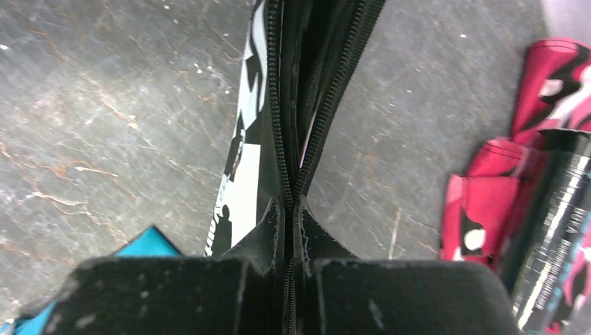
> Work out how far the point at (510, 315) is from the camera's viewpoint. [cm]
3.1 centimeters
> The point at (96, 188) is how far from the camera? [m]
0.275 meters
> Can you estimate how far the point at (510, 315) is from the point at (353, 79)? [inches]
12.5 inches
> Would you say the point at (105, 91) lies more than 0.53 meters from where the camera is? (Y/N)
N
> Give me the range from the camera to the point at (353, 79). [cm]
32.6 centimeters
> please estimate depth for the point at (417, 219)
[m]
0.375 meters
